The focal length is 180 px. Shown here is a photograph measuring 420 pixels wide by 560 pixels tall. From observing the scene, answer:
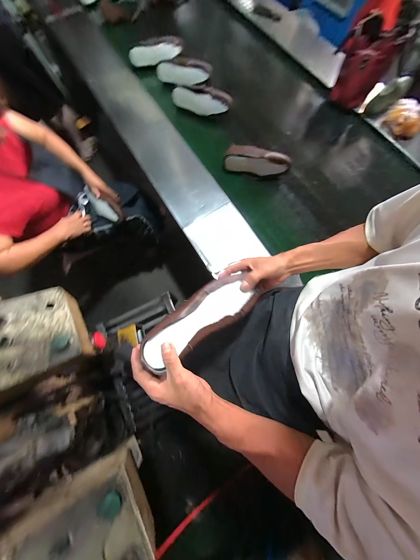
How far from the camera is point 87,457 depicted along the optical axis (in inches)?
29.76

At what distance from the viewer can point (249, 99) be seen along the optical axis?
104.2 centimetres

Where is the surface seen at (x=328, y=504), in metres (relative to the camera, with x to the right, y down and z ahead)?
(0.156, 0.294, 0.242)

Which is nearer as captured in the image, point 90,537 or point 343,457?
point 343,457

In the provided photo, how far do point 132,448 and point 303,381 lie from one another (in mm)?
653

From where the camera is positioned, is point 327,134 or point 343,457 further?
point 327,134

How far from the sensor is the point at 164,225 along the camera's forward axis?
3.485 ft

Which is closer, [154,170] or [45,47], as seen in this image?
[154,170]

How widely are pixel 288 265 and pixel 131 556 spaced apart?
0.76 metres

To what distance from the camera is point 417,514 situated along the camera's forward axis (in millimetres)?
173

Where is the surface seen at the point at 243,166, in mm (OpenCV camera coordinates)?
(139, -462, 753)

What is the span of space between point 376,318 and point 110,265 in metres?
1.32

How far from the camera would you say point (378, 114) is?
0.85m

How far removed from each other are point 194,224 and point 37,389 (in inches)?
36.36

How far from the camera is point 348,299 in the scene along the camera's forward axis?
28.8cm

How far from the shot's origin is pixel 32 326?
1.752 feet

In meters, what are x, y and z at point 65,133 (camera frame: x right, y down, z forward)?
(-1.231, -1.249, 1.576)

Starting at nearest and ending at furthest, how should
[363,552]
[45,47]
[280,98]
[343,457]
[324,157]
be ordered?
[363,552], [343,457], [324,157], [280,98], [45,47]

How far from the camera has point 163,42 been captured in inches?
35.66

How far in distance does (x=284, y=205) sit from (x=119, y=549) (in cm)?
113.4

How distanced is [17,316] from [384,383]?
2.709 feet

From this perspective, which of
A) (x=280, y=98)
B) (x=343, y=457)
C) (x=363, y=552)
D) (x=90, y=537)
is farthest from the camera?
(x=280, y=98)

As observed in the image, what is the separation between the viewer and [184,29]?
1220mm
